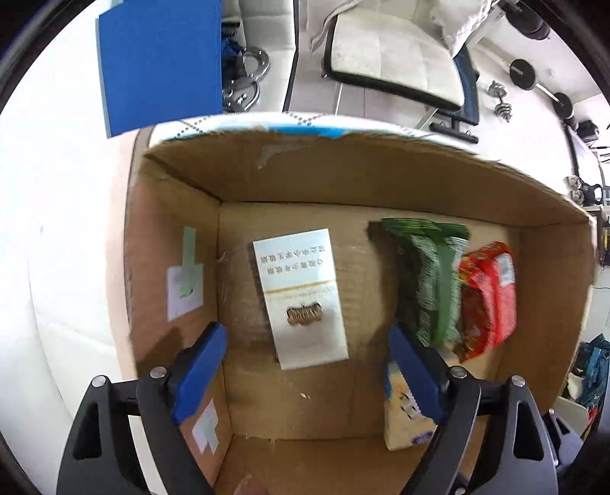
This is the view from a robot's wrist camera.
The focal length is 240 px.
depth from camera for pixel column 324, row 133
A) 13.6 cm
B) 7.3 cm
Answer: B) 7.3 cm
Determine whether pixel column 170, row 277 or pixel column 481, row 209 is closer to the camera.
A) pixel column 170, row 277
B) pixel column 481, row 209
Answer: A) pixel column 170, row 277
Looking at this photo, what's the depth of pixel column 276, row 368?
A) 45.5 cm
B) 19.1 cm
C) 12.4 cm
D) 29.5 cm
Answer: B) 19.1 cm
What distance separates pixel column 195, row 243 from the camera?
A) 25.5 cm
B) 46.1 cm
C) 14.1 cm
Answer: C) 14.1 cm
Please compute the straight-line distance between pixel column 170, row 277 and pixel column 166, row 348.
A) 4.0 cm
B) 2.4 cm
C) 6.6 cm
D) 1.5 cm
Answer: A) 4.0 cm
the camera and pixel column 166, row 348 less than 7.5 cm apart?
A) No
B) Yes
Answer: A) No
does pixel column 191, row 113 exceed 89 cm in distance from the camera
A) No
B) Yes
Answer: A) No
